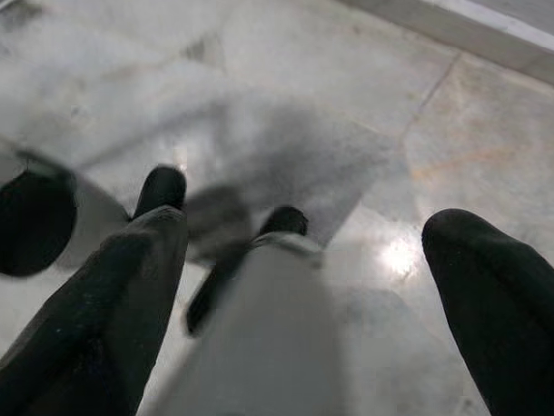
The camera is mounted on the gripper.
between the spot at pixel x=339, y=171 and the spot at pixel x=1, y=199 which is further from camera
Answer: The spot at pixel x=339, y=171
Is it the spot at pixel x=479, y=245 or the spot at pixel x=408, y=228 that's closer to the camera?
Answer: The spot at pixel x=479, y=245
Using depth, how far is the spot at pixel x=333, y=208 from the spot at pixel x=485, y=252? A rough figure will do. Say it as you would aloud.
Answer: Five hundred thirty-nine millimetres
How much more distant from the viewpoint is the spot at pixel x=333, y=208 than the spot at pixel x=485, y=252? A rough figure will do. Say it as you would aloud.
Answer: Five hundred thirty-six millimetres
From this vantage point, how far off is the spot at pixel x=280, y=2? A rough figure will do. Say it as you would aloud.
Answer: Five hundred ninety-seven millimetres
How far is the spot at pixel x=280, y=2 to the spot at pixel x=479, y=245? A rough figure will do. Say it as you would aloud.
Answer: Six hundred twenty-eight millimetres
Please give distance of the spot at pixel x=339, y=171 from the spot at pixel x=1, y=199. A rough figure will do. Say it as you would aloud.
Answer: Four hundred sixty-six millimetres
